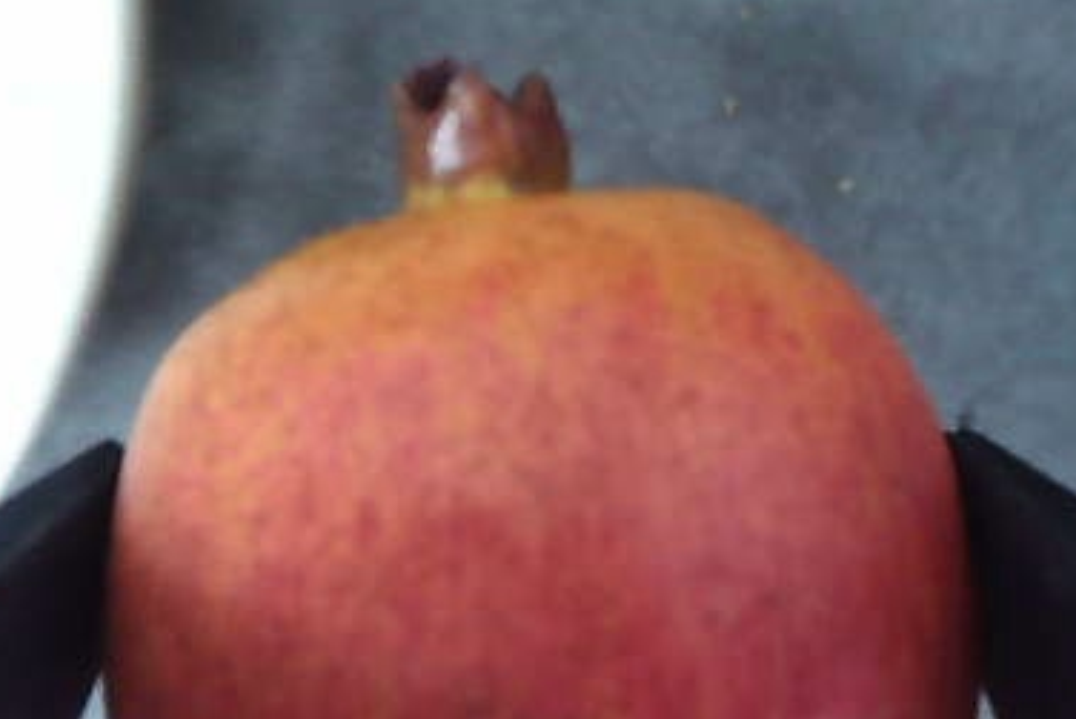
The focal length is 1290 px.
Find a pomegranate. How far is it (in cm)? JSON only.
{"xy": [542, 534], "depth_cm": 8.3}
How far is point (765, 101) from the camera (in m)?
0.153
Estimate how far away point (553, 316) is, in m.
0.091
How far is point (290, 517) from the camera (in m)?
0.087
